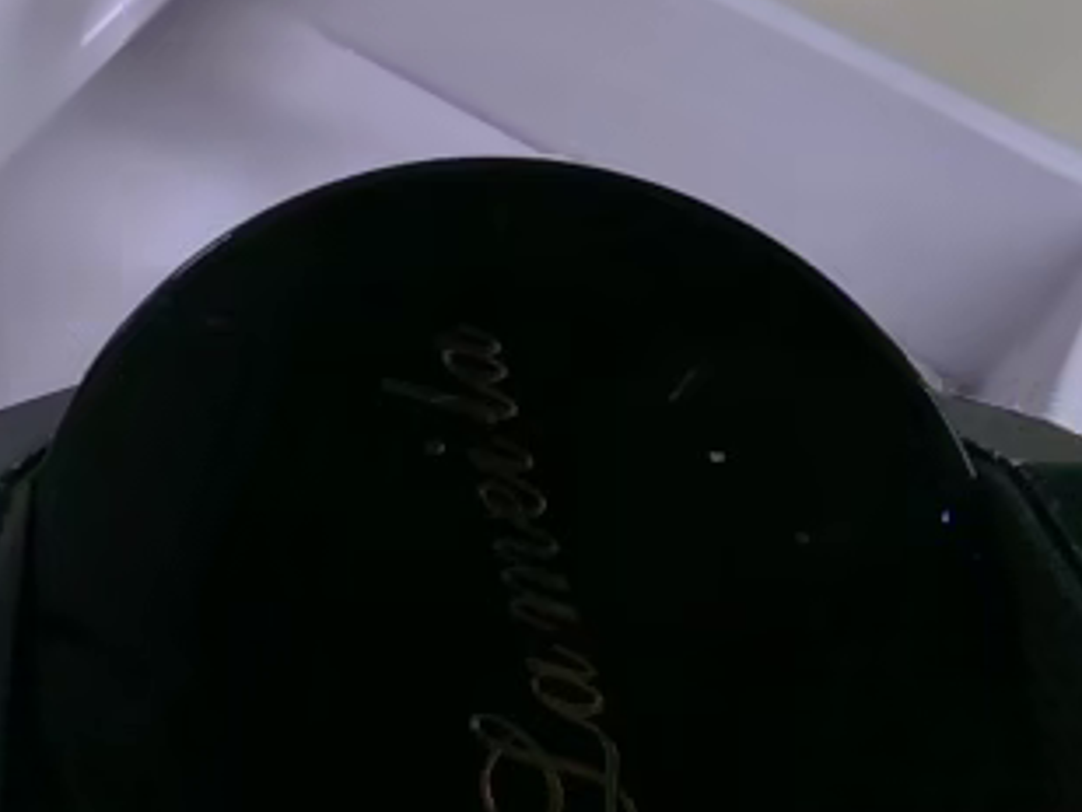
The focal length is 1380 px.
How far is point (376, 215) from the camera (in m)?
0.077
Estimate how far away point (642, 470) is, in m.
0.074
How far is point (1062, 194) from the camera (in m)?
0.178
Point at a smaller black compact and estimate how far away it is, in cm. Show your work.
Pixel: (505, 628)
Opposite edges: (26, 645), (989, 645)
Size in the image = 989 - 26 = 963 px
Actual size ≈ 5.0 cm
Depth = focal length × actual size / size in the image = 1380 × 5.0 / 963 = 7.2 cm
